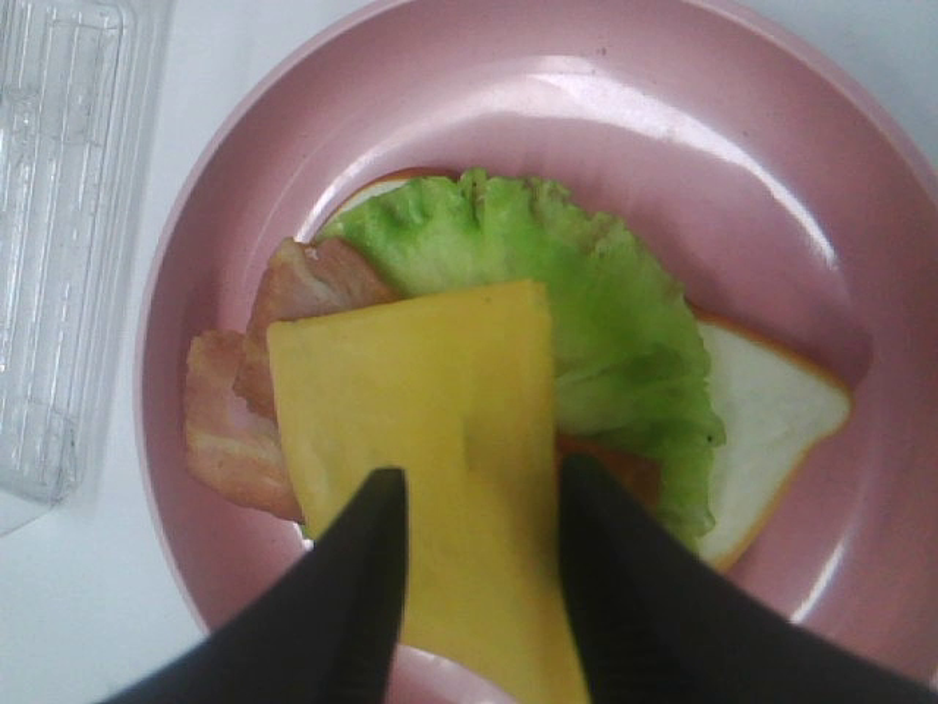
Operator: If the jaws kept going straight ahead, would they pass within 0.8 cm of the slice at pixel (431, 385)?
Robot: no
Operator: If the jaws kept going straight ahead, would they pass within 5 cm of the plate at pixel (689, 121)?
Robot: no
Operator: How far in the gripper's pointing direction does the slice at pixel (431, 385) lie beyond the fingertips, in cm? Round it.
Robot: about 1 cm
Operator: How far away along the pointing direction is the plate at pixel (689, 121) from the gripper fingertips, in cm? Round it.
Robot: about 8 cm
